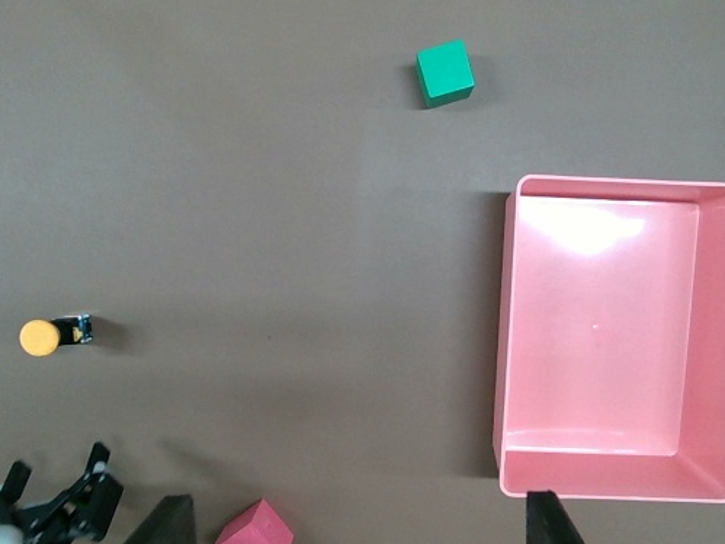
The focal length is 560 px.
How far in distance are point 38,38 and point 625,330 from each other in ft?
2.419

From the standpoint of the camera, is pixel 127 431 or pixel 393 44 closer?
pixel 393 44

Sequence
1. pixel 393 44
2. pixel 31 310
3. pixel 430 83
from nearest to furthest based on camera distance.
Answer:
pixel 430 83 < pixel 393 44 < pixel 31 310

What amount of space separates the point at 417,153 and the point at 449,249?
11.3 centimetres

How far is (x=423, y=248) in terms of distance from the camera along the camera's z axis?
0.639 metres

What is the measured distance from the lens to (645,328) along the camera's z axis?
0.627m

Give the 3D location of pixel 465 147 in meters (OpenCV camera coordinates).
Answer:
(0.116, -0.139, 0.629)

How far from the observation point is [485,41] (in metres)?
0.620

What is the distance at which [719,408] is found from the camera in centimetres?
56.3

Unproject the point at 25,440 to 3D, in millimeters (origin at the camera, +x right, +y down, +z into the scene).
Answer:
(-401, 201, 684)

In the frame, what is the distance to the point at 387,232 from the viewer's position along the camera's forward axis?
0.641 meters

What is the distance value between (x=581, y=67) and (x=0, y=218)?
67.8 centimetres

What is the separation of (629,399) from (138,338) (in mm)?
578

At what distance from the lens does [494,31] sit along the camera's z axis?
618mm

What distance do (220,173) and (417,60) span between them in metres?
0.250

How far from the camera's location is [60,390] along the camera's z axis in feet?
2.220

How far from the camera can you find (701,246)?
61.2 centimetres

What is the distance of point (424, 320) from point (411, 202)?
0.135 meters

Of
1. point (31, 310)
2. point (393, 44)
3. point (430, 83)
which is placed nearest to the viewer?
point (430, 83)

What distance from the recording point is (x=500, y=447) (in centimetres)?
55.9

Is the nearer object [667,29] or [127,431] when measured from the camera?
[667,29]

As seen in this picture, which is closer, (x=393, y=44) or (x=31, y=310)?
(x=393, y=44)

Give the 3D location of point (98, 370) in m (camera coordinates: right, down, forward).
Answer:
(-0.309, 0.116, 0.672)
